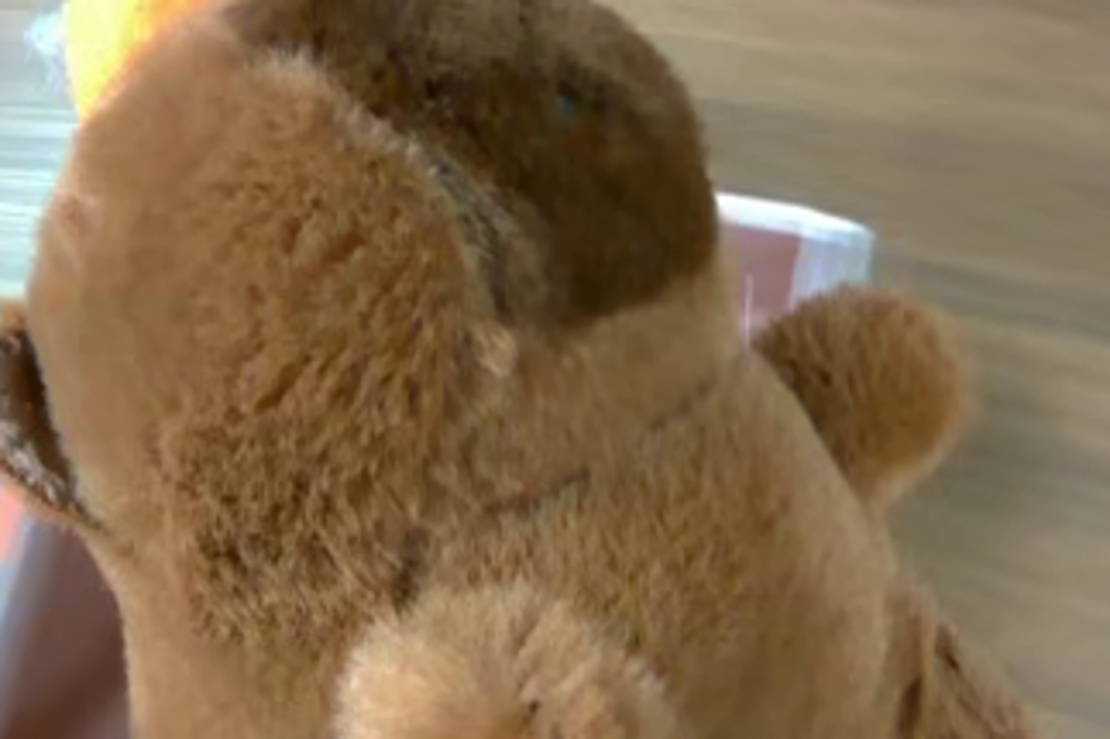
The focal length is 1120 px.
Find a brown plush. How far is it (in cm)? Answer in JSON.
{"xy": [469, 510], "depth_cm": 7.7}
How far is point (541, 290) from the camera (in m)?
0.077
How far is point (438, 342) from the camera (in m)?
0.076
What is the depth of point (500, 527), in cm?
7.7
